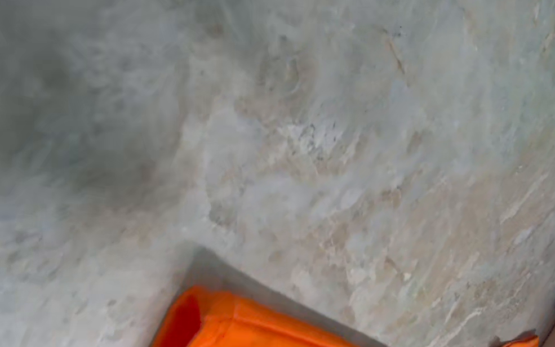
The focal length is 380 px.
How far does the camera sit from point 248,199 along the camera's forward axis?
0.147 meters

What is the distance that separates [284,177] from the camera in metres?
0.154

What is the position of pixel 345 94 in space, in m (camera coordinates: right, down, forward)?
(0.029, -0.030, 0.163)

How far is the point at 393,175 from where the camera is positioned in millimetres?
193

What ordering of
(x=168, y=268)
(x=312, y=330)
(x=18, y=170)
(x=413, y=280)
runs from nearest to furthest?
(x=18, y=170), (x=168, y=268), (x=312, y=330), (x=413, y=280)

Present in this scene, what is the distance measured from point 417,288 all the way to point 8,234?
0.712 ft

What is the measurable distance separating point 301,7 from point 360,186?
0.078 m

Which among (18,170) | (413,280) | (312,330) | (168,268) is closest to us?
(18,170)

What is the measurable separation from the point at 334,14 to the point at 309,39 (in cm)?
1.5

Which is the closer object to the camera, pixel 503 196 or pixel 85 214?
pixel 85 214

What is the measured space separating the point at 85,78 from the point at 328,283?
13.2 cm

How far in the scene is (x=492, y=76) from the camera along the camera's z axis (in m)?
0.227

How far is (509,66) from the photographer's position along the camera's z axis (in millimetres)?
235

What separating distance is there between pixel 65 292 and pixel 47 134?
0.044 meters

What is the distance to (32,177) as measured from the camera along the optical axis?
10.6 cm

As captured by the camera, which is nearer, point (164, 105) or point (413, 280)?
point (164, 105)

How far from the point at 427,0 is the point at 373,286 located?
137 mm

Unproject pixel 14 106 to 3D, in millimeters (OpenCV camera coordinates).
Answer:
(-65, -15, 101)

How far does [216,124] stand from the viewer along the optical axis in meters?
0.133

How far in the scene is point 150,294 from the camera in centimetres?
13.1

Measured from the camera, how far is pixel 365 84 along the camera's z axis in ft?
0.553

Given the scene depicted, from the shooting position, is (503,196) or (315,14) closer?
(315,14)

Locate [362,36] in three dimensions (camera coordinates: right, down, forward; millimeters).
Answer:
(35, -51, 162)
